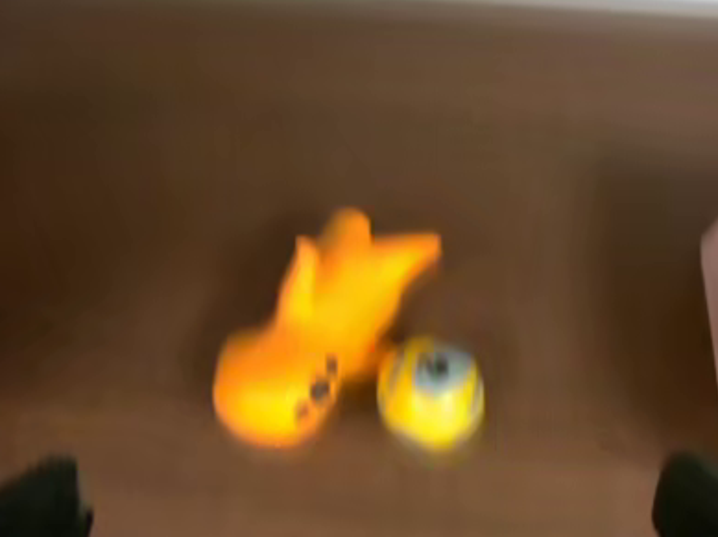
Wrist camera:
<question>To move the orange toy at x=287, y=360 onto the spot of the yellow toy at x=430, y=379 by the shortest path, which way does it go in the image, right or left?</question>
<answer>Right</answer>
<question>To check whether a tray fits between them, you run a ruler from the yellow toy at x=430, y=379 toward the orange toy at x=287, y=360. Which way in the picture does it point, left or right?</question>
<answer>Left</answer>
